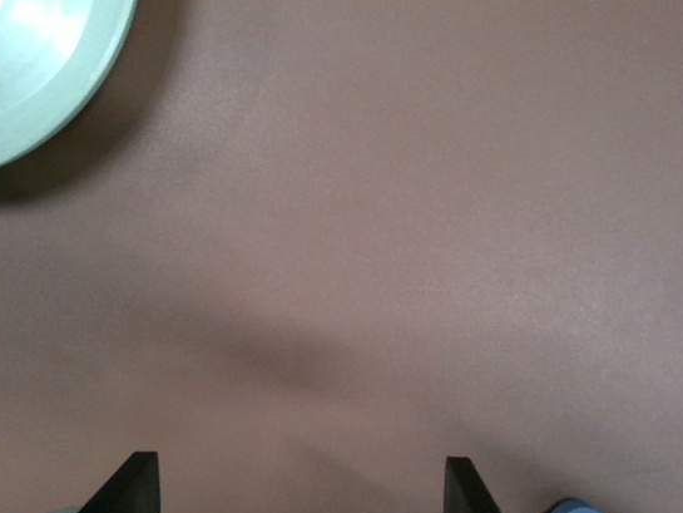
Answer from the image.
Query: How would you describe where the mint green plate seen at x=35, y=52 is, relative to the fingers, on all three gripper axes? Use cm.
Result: To touch the mint green plate, the robot must shift its gripper 11.7 cm left, 16.2 cm up and 5.5 cm forward.
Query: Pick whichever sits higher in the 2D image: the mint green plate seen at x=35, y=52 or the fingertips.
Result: The mint green plate seen at x=35, y=52 is higher in the 2D image.
